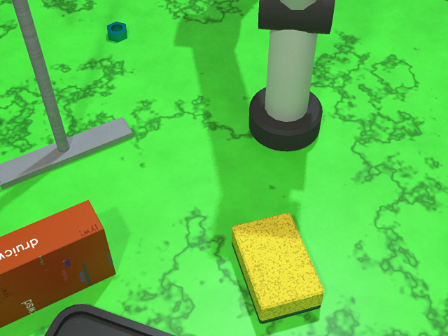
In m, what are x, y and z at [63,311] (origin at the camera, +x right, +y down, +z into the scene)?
(-0.153, 0.137, 0.605)

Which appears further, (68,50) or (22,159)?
(68,50)

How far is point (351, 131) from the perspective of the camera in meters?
0.77

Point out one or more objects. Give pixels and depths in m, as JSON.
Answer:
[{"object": "sponge", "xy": [276, 268], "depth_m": 0.609}]

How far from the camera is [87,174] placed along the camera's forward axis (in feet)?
2.38

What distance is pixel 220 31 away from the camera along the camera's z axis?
0.89m

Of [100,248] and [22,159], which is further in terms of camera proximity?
[22,159]

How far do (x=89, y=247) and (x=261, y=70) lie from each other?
1.195ft

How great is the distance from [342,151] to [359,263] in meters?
0.15

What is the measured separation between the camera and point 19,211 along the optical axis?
2.272ft

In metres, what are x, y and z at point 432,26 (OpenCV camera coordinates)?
(0.292, -0.198, 0.894)

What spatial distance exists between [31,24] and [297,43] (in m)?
0.26

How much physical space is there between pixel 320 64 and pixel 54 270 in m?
0.45

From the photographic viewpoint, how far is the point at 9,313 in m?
0.60

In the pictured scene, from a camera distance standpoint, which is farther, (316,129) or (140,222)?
(316,129)

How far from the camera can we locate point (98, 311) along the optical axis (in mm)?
605

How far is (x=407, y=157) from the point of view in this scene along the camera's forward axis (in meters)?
0.74

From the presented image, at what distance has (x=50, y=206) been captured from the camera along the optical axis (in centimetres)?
69.7
